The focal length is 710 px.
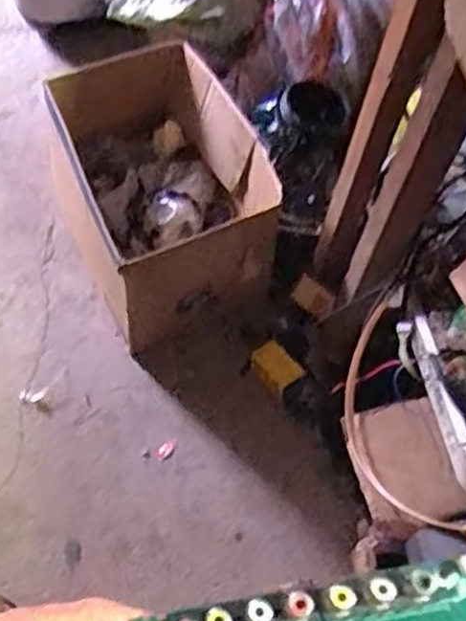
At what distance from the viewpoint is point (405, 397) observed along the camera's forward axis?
90.2 centimetres

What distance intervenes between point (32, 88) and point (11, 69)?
0.255 ft

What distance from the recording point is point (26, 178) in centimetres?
130.3

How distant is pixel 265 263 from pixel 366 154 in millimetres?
218

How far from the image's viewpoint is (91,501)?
1.012 m

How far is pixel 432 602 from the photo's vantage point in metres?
0.252

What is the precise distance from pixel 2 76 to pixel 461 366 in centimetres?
113.6

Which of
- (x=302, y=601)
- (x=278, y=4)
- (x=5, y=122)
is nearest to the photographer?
(x=302, y=601)

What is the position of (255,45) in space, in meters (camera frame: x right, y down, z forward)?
(0.040, -0.488, 1.358)

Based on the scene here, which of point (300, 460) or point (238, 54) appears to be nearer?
point (300, 460)

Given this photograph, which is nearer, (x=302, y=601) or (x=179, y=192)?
(x=302, y=601)

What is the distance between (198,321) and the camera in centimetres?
109.7

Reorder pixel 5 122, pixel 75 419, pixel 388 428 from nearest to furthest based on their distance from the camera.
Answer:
1. pixel 388 428
2. pixel 75 419
3. pixel 5 122

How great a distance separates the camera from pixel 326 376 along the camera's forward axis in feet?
3.528

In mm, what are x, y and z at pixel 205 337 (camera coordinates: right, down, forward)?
(-44, 42, 1104)

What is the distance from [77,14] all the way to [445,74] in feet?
3.184

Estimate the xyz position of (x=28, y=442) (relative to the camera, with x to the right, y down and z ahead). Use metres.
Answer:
(-0.306, 0.198, 1.034)

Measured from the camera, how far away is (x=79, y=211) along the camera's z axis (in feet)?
4.102

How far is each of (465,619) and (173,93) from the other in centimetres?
103.5

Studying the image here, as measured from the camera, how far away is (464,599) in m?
0.253

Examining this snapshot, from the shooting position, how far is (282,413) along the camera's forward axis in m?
1.085

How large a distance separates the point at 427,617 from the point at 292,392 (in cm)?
83.5

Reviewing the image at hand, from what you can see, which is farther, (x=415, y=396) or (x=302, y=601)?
(x=415, y=396)
